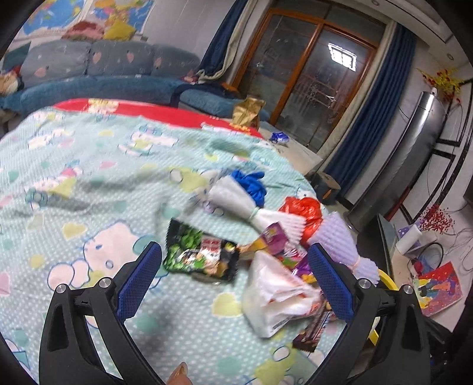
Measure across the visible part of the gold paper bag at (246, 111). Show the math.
True size ~ 15.6 cm
Edges: (233, 108), (259, 115)
Size in pixels = sqrt((259 - 233)**2 + (115 - 108)**2) = 27 px
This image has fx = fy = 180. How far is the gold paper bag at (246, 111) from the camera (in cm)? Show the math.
Distance from the camera = focal length * true size / size in pixels = 180 * 15.6 / 27 = 104.0 cm
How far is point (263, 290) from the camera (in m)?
0.136
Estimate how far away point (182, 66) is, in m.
2.242
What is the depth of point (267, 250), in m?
0.177
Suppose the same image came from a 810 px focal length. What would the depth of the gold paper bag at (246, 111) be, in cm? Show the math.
Distance from the camera = focal length * true size / size in pixels = 810 * 15.6 / 27 = 468.0 cm
